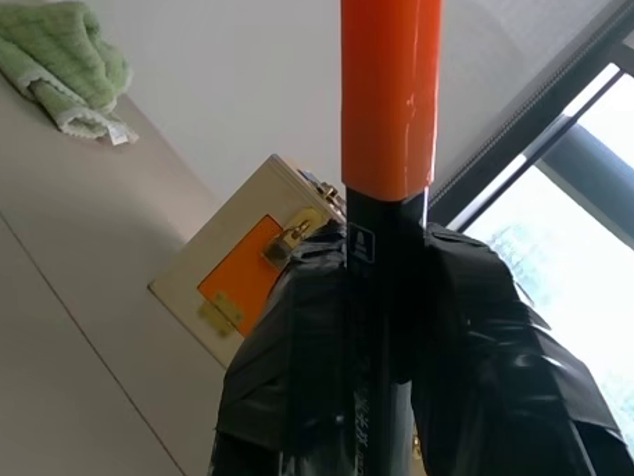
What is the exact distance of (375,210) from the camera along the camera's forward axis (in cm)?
7.7

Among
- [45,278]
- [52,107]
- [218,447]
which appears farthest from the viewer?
[52,107]

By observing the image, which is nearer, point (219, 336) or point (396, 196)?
point (396, 196)

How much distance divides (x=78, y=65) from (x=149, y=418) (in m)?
0.33

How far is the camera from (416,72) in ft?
0.23

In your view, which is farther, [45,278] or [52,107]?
[52,107]

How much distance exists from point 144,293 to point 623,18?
3.018 feet

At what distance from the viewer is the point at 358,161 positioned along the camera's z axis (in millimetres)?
75

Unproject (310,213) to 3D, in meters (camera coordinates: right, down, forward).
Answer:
(-0.004, -0.016, 0.345)

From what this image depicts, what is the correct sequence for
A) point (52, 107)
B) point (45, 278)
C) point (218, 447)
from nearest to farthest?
point (218, 447) → point (45, 278) → point (52, 107)

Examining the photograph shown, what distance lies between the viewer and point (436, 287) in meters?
0.08

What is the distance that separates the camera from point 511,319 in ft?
0.22

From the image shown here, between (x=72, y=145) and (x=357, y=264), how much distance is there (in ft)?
1.43

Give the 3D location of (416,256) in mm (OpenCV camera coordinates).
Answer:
(15, 3, 81)

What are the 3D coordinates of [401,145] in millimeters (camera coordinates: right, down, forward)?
(11, -12, 72)

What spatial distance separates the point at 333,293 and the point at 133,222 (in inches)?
15.10

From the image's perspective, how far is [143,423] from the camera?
25.9cm

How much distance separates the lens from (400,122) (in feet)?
0.23

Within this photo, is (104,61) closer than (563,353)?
No

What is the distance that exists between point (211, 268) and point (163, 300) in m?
0.04

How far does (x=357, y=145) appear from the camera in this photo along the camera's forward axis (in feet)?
0.24

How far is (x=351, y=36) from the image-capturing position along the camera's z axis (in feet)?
0.23

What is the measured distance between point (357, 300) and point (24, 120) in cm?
42.0
